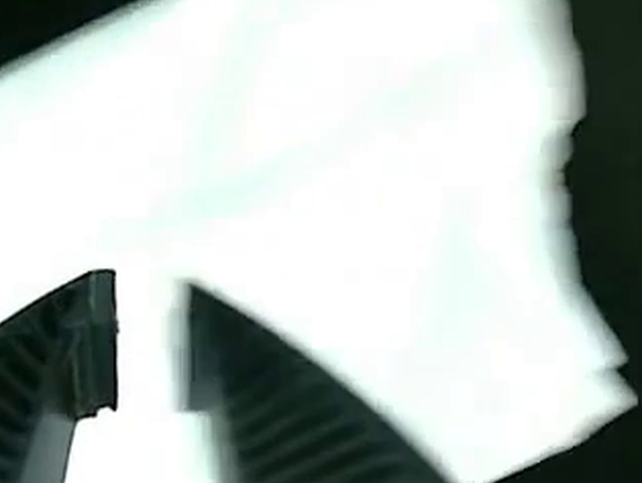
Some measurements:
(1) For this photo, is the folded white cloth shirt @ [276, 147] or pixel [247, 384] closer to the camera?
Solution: Of pixel [247, 384] and the folded white cloth shirt @ [276, 147], the one nearer the lens is pixel [247, 384].
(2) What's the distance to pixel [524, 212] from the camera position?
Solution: The distance from the camera to pixel [524, 212] is 23.6 cm.
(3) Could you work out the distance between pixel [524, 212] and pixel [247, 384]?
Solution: Straight-line distance, pixel [524, 212] to pixel [247, 384]: 14.0 cm.
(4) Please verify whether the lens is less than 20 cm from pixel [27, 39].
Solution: Nope
